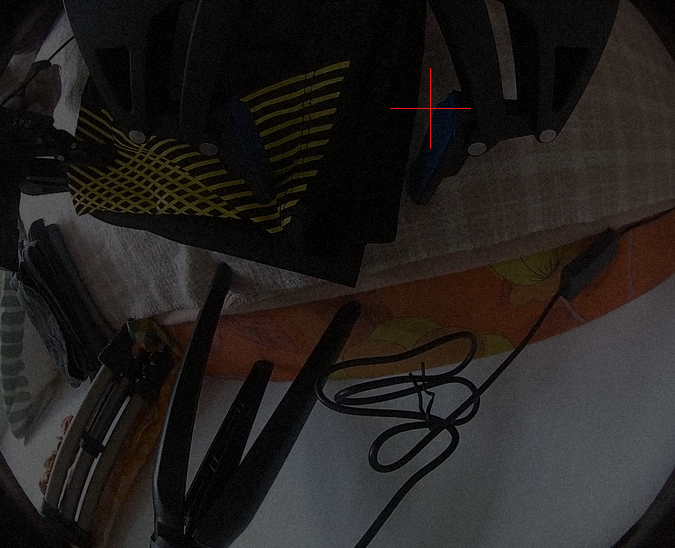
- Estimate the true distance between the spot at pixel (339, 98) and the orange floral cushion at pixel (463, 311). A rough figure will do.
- 0.14m
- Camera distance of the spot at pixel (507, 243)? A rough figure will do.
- 0.12m
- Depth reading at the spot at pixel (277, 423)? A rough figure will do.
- 0.10m
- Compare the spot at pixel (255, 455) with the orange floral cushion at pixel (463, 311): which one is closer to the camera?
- The spot at pixel (255, 455)
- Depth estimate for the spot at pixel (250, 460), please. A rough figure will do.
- 0.08m
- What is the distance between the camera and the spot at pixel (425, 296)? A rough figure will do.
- 0.15m
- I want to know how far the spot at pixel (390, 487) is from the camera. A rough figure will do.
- 0.11m
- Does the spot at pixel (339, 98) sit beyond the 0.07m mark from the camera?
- Yes
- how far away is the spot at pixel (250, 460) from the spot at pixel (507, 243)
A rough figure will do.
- 0.17m
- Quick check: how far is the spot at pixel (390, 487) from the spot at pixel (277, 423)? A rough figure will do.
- 0.08m
